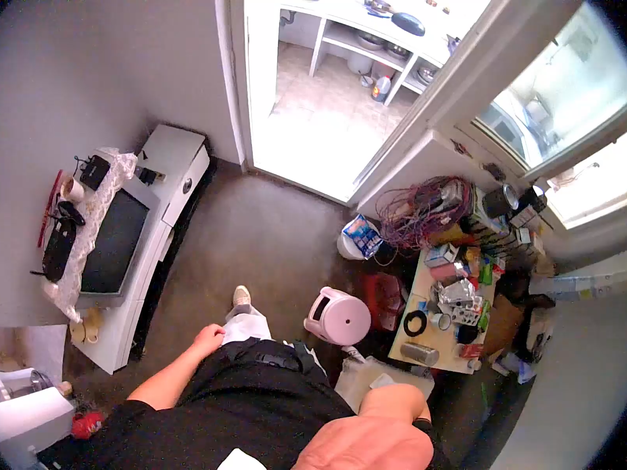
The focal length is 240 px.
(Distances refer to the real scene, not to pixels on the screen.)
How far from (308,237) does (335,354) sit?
0.709 m

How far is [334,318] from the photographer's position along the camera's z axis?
1.116m

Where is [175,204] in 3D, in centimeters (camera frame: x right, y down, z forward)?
(-68.6, -15.6, 106.7)

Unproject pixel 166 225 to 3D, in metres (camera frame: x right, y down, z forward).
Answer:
(-0.726, -0.048, 1.040)

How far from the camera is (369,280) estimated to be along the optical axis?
1318 mm

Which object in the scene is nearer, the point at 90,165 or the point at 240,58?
the point at 90,165

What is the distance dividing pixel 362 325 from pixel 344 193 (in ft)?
2.593

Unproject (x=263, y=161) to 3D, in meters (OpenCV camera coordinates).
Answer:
(-0.319, -0.478, 1.502)

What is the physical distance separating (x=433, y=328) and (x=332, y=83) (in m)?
1.980

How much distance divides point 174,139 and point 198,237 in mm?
588

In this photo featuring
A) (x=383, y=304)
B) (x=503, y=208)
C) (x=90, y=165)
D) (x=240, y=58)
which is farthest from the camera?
(x=383, y=304)

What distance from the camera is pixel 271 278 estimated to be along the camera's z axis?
137.9 centimetres

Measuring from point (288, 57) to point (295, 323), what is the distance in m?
2.090

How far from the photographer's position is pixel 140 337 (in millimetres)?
1019

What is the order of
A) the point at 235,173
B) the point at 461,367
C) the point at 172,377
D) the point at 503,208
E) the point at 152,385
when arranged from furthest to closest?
the point at 235,173 → the point at 461,367 → the point at 503,208 → the point at 172,377 → the point at 152,385

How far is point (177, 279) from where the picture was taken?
1.214m

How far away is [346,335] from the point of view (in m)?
1.090

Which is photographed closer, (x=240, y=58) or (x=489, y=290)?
(x=240, y=58)

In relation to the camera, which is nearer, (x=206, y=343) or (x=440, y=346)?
(x=206, y=343)

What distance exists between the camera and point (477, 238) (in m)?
0.837

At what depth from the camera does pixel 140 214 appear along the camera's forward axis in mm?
816

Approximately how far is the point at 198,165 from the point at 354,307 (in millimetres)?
1095

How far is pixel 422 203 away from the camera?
0.918 meters
